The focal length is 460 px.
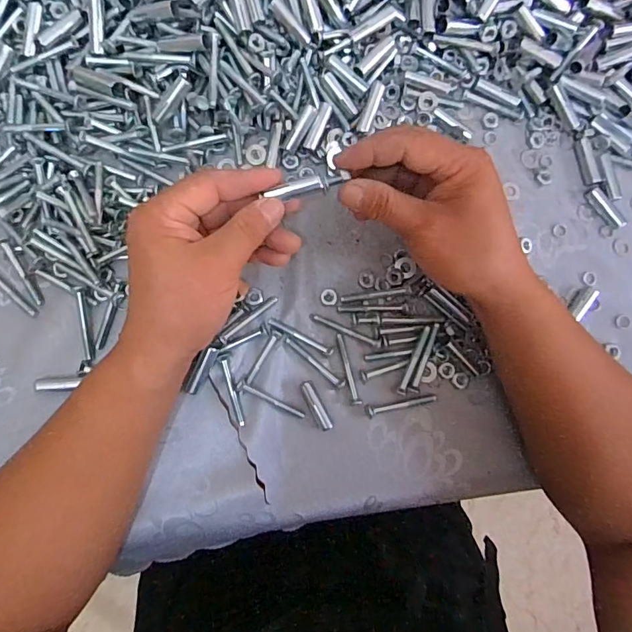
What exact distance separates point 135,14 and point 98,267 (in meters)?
0.204

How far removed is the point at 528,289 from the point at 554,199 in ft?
0.472

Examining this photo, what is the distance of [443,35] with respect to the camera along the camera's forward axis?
0.377 meters

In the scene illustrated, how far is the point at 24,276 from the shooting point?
1.136ft

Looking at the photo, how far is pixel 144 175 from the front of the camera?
0.364 meters

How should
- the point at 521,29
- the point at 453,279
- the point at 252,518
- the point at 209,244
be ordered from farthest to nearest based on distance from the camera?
1. the point at 521,29
2. the point at 252,518
3. the point at 453,279
4. the point at 209,244

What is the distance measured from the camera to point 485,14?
0.371 meters

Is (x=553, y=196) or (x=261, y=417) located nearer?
(x=261, y=417)

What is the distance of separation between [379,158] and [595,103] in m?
0.231

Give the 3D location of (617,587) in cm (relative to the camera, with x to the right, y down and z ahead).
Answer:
(21.3, 19.2, 33.0)

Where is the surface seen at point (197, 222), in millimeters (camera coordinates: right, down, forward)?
(-74, -58, 288)

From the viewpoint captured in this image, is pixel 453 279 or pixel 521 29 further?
pixel 521 29

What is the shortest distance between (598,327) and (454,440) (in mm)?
154

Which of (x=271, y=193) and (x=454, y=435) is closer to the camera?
(x=271, y=193)

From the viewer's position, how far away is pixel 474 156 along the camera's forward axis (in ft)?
0.904

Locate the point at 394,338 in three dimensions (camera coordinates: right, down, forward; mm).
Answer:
(62, 18, 368)

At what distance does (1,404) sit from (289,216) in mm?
257

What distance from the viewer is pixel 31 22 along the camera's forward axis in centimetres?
35.5

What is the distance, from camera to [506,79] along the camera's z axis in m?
0.397

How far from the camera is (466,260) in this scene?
28.4cm

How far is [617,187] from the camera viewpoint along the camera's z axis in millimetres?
392

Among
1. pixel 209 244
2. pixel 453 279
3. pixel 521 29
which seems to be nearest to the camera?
pixel 209 244

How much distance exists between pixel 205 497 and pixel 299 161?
0.271 metres
